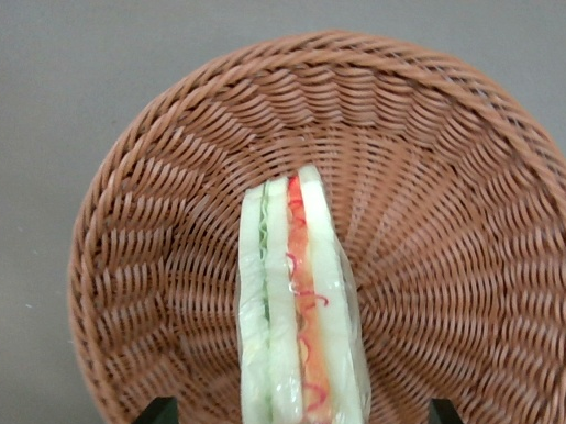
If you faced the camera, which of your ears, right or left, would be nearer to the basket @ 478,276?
left
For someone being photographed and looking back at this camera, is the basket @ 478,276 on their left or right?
left
